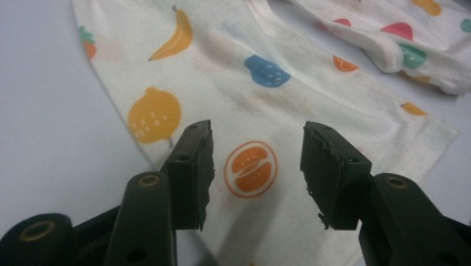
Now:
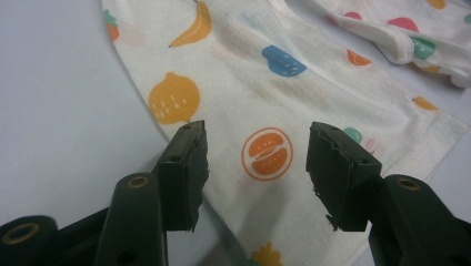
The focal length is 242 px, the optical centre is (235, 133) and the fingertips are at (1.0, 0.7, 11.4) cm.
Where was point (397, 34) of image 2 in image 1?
[385, 43]
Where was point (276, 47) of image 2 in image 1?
[258, 56]
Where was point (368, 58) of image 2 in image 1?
[355, 63]
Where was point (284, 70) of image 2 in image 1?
[268, 80]
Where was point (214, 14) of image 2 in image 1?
[195, 24]
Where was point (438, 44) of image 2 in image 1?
[429, 54]
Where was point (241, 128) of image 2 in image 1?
[224, 142]
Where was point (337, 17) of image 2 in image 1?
[326, 22]
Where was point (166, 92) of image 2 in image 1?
[146, 109]
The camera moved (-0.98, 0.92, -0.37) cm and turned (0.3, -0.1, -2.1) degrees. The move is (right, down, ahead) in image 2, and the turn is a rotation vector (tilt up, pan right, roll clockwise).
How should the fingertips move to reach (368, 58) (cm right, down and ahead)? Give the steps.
Match in image 1: (355, 63)
Lens distortion: small
Corrected for the turn = (355, 63) rotated by (-0.3, 0.1, 2.1) degrees = (358, 69)
Disparity in y = 69 - 58 = 11 px
Pixels from centre = 69 - 133 = -64 px
Depth = (focal length * move down - pixels from centre * move ahead) / disparity = (242 * 0.92 - (-64) * (-0.37)) / 11 = (222.64 - 23.68) / 11 = 198.96 / 11 = 18.1 cm
Right of the camera = (x - centre x) * depth / focal length = (368 - 235) * 18.1 / 242 = 9.9 cm
Down from the camera = (y - centre y) * depth / focal length = (58 - 133) * 18.1 / 242 = -5.6 cm
From the fingertips = (right, down, depth) - fingertips = (9.9, -5.6, 18.1) - (1.0, 0.7, 11.4) = (8.9, -6.3, 6.7) cm
Between the fingers? no
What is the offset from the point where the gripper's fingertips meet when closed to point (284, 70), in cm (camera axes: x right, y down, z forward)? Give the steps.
Match in image 1: (268, 80)
Lens distortion: small
Corrected for the turn = (268, 80) rotated by (-0.3, 0.1, 2.1) degrees = (270, 83)
Disparity in x = 270 - 284 = -14 px
Pixels from centre = 270 - 235 = 35 px
Depth = (focal length * move right - pixels from centre * move ahead) / disparity = (242 * (-0.98) - 35 * (-0.37)) / (-14) = (-237.16 - (-12.95)) / (-14) = -224.21 / (-14) = 16.0 cm
Right of the camera = (x - centre x) * depth / focal length = (284 - 235) * 16.0 / 242 = 3.2 cm
Down from the camera = (y - centre y) * depth / focal length = (70 - 133) * 16.0 / 242 = -4.2 cm
From the fingertips = (right, down, depth) - fingertips = (3.2, -4.2, 16.0) - (1.0, 0.7, 11.4) = (2.2, -4.9, 4.6) cm
Between the fingers? no
